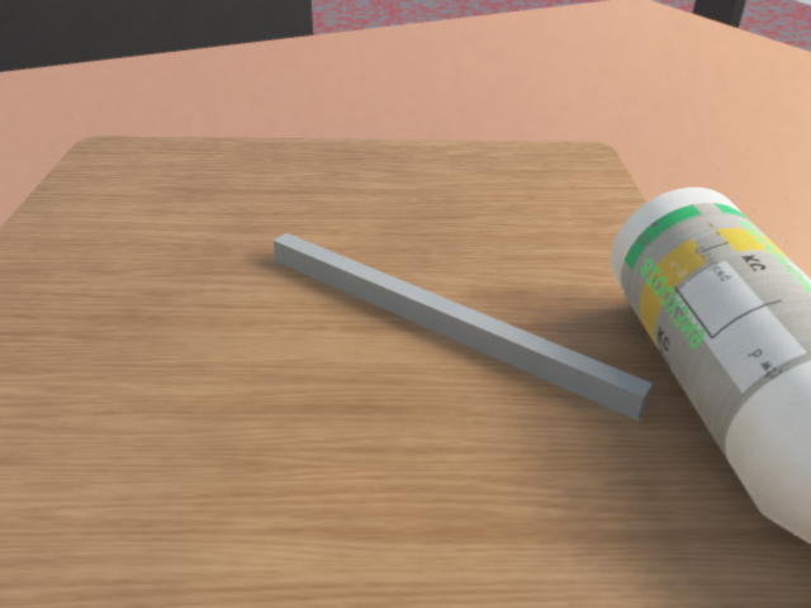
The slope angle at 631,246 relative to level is 70 degrees.
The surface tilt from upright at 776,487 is 1 degree.
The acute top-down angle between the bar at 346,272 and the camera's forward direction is 55 degrees.
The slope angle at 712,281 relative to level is 37 degrees.
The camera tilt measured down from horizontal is 36 degrees.
